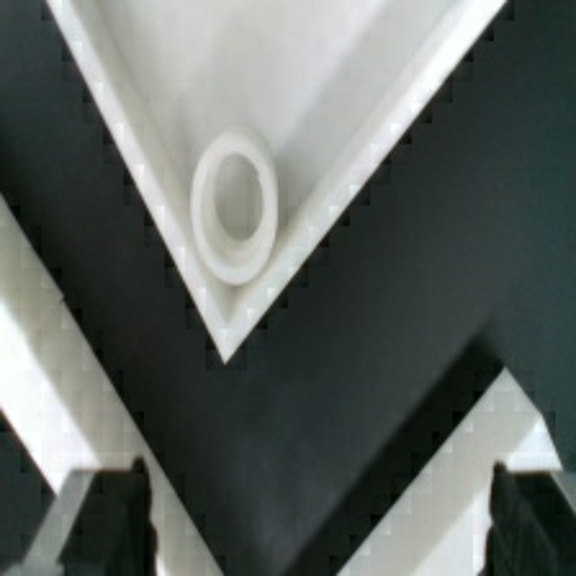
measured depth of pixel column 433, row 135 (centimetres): 18
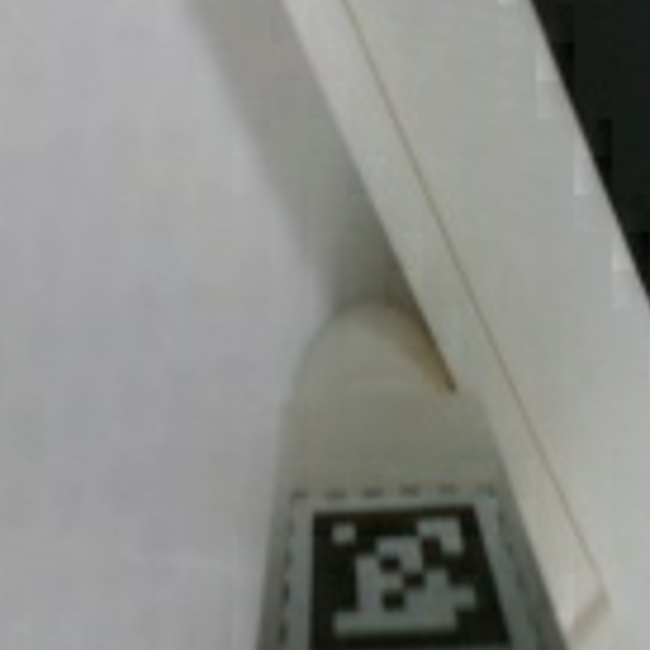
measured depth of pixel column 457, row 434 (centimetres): 10
